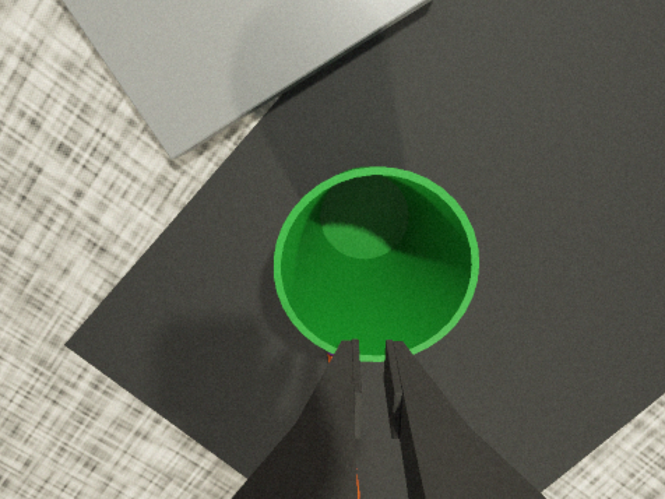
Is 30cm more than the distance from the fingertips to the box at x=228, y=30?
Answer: Yes.
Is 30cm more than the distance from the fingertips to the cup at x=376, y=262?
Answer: Yes.
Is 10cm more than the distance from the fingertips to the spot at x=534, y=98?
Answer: No.
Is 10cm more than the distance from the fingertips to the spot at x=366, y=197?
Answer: No.
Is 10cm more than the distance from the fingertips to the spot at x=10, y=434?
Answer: No.
